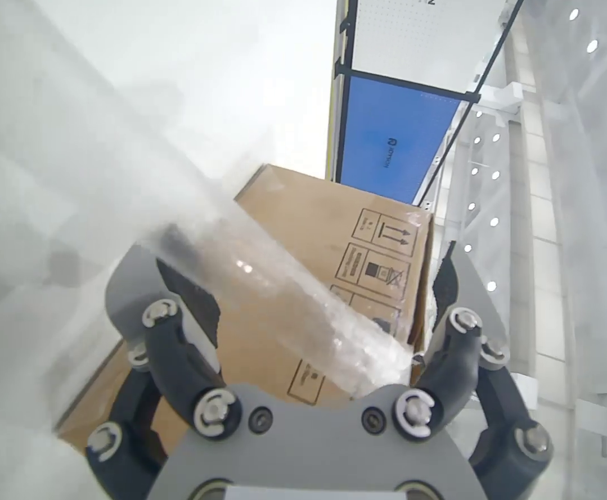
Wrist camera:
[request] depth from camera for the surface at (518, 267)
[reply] 481.0 centimetres.
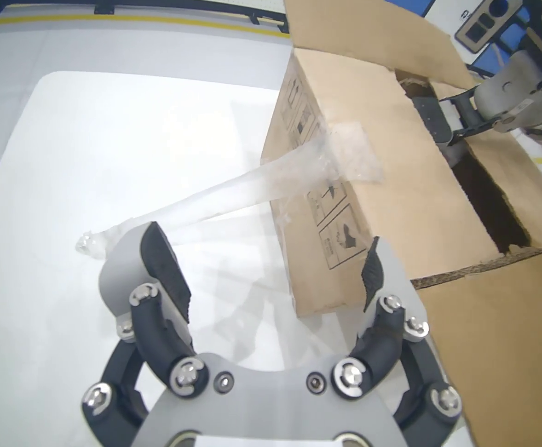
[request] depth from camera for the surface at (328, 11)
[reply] 23.6 centimetres.
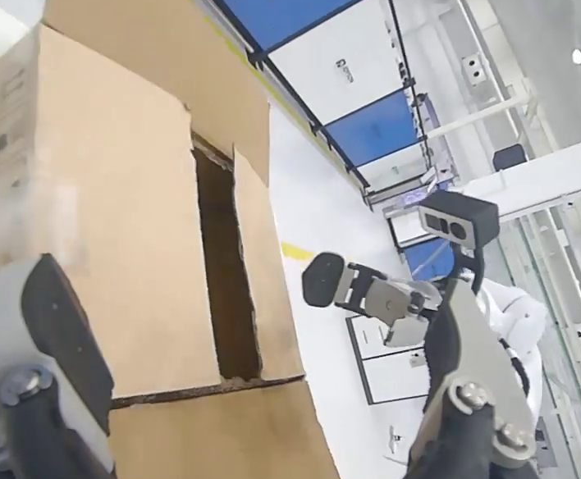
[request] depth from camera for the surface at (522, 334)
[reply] 42.6 centimetres.
